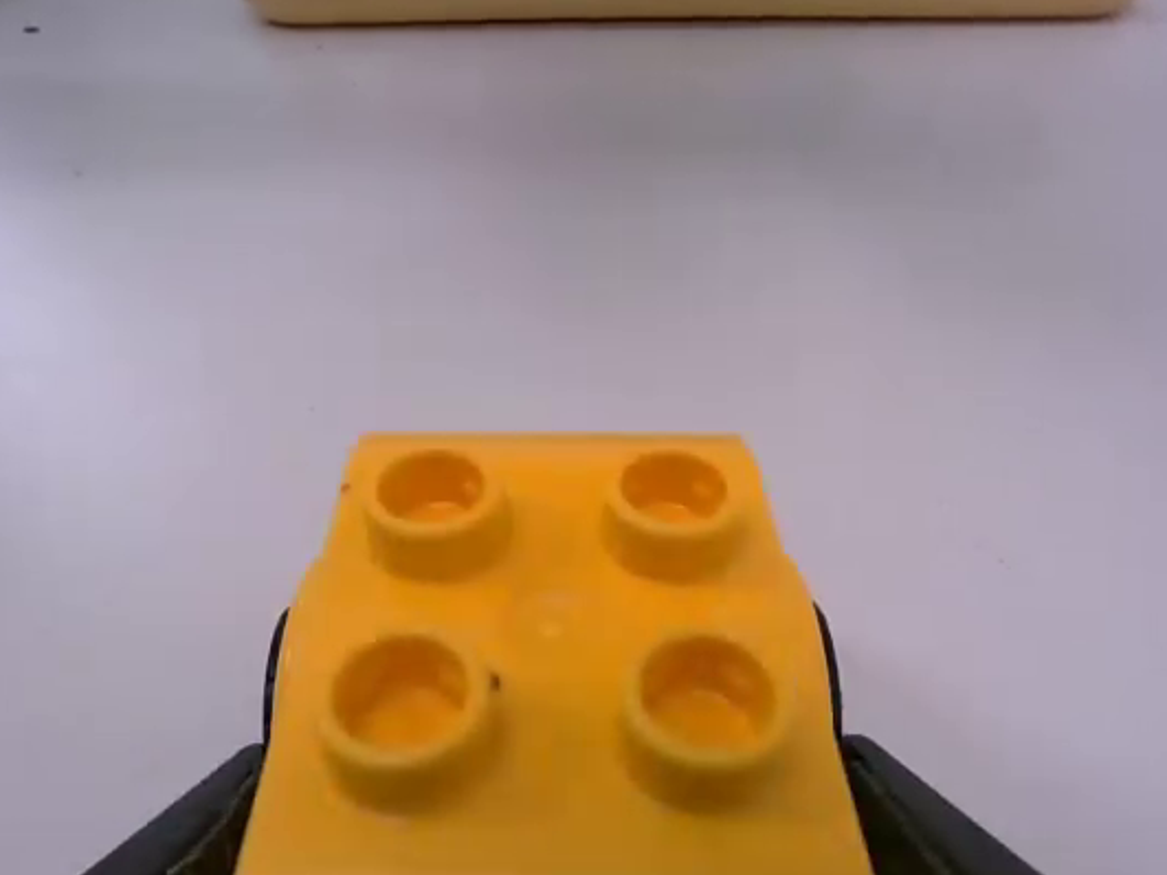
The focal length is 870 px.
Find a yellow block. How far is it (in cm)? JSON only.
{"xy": [554, 774], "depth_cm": 7.1}
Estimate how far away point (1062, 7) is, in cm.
33.5
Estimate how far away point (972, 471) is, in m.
0.149
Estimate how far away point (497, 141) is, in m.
0.261
